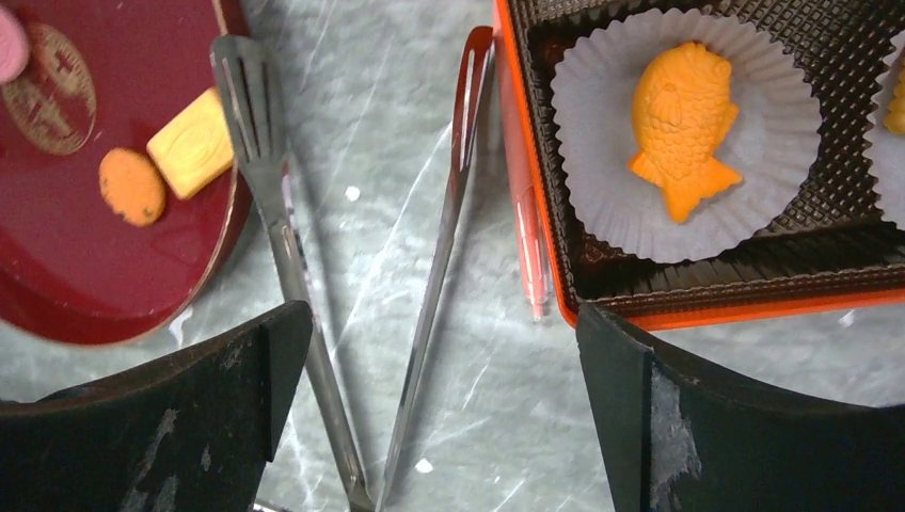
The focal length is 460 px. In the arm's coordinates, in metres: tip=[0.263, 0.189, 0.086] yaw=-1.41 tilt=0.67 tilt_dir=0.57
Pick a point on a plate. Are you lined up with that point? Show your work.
Plate: at (101, 276)
Spot straight below the gripper: (499, 253)
Error right in the image ~ -0.258 m
Error up in the image ~ -0.033 m
Image right, in the arm's axes = (cos(yaw), sin(yaw)) = (cos(-1.41), sin(-1.41)) = (0.160, -0.987)
Image up, in the arm's axes = (-sin(yaw), cos(yaw)) = (0.987, 0.160)
Move = error right * image right + error up * image up = -0.258 * (0.160, -0.987) + (-0.033) * (0.987, 0.160) = (-0.074, 0.249) m
Goal = tip + move = (0.263, 0.189) + (-0.074, 0.249) = (0.189, 0.438) m
Distance to move = sqrt((-0.074)**2 + 0.249**2) = 0.260 m
Lined up (within 0.02 m)? 0.260 >= 0.02, so no
